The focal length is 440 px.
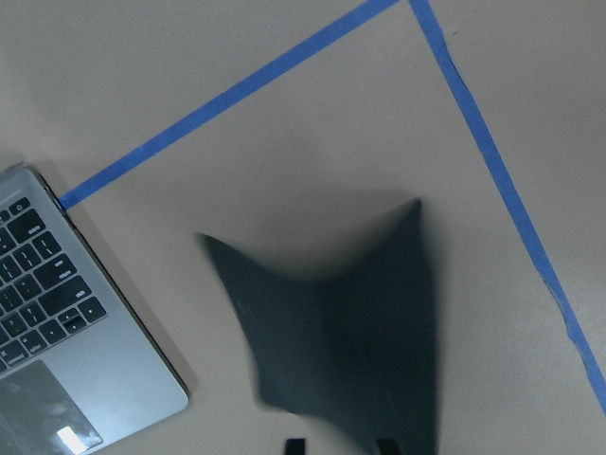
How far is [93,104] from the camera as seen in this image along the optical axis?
11.46 inches

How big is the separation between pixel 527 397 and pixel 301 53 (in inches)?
11.45

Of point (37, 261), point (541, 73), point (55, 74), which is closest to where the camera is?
point (541, 73)

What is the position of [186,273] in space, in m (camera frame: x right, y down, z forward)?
(-0.085, 0.034, 0.317)

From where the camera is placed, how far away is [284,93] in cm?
27.9

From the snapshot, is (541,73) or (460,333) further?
(460,333)

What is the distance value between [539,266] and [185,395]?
274 millimetres

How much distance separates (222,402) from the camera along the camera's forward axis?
13.48 inches

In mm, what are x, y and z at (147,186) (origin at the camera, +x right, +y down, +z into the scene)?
(-108, -28, 302)

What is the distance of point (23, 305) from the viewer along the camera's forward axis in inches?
12.91

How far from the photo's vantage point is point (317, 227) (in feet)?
0.983

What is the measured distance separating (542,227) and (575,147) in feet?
0.176

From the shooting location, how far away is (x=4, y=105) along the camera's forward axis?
29.6 centimetres

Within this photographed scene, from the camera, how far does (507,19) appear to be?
10.17 inches

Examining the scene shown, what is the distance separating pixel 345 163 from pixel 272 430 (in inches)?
8.55

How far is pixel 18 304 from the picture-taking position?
32.7 cm

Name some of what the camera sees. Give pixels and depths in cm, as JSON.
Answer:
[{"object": "mat bends", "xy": [350, 333], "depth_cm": 31.8}]

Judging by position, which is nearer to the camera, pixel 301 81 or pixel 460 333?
pixel 301 81
